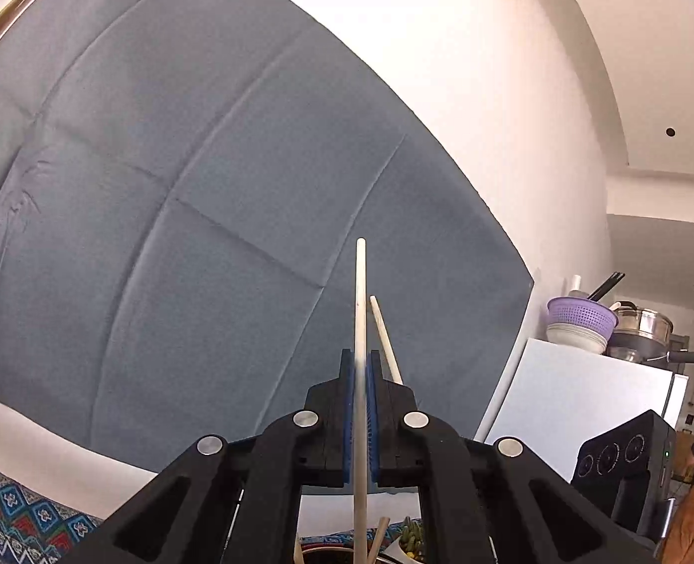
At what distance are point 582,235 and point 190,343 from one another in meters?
1.449

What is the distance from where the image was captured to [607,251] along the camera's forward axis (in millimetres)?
1527

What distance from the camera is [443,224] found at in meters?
0.487

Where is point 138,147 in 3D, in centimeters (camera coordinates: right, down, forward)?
(-20.7, -13.3, 23.0)

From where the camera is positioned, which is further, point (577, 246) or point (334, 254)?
point (577, 246)

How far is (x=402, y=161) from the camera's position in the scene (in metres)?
0.421

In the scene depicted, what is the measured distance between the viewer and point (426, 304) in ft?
1.596

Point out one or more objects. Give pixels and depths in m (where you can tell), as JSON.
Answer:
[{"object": "white fridge", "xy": [582, 397], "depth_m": 0.570}, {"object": "pale wooden chopstick", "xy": [359, 298]}, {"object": "blue-grey cloth", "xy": [184, 183], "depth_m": 0.265}]

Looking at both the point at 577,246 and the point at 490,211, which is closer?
the point at 490,211

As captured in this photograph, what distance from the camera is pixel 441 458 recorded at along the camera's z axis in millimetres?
63

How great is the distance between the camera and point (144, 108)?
22.4cm

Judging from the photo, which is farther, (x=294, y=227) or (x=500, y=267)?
(x=500, y=267)

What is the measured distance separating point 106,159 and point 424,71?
48.8 cm

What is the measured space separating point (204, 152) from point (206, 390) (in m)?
0.256

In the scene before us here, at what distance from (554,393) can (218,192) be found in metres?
0.856

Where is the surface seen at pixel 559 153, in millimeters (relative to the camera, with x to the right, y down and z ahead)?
(742, -457, 820)

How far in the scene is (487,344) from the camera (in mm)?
630

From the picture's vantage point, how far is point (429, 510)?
51 mm
